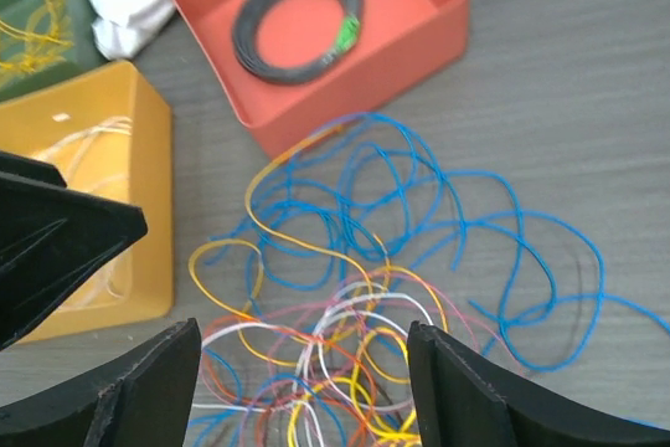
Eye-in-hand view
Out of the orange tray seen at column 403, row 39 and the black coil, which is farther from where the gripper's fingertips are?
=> the black coil
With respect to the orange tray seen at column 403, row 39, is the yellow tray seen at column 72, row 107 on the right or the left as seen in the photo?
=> left
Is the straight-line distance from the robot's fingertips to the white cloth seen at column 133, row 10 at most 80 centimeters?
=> yes
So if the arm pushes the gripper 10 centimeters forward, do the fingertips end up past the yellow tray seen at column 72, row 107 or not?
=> no
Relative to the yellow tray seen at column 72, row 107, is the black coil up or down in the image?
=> up
